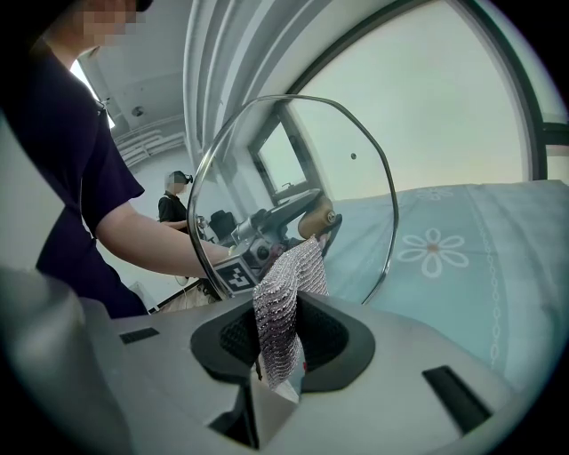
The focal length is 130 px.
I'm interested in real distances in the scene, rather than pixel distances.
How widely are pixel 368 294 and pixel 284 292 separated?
0.20m

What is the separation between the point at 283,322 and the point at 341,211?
25.40 inches

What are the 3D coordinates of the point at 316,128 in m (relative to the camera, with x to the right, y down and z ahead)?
(0.293, -0.890, 1.043)

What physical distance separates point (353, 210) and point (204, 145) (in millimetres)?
2114

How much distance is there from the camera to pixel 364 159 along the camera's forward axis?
862mm

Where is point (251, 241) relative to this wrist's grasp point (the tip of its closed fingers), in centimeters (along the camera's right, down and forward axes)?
(-3.8, -3.2, 7.3)

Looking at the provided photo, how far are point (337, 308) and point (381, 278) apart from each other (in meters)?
0.21

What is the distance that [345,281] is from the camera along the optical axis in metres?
0.25

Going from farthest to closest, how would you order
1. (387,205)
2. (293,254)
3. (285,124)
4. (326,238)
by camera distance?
(285,124)
(387,205)
(326,238)
(293,254)

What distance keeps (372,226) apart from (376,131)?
2.580 ft

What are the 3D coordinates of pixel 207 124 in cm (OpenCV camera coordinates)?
(-88.2, -117.5, 120.8)

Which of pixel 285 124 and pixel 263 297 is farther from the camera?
pixel 285 124

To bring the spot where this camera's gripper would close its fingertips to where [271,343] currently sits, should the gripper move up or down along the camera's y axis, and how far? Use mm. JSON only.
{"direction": "down", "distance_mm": 29}

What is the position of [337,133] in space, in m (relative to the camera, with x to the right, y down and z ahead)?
(0.435, -0.752, 0.920)

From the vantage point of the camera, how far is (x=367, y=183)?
937 millimetres

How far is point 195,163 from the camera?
197.1 cm

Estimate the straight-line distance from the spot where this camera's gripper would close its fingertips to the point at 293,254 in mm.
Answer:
33

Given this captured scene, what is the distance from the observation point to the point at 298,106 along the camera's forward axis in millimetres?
1034

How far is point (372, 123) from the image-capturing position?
673mm

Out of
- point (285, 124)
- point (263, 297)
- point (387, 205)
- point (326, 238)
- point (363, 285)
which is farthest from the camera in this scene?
point (285, 124)

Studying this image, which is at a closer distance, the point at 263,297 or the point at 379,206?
the point at 263,297

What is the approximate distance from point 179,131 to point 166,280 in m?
2.86

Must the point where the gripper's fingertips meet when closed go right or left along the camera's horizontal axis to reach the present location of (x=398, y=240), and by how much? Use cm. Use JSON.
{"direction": "right", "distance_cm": 28.6}

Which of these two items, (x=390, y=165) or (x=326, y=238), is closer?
(x=326, y=238)

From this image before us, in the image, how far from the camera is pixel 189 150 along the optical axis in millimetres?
1564

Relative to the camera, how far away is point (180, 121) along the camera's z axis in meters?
1.71

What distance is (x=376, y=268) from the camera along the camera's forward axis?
23.2 centimetres
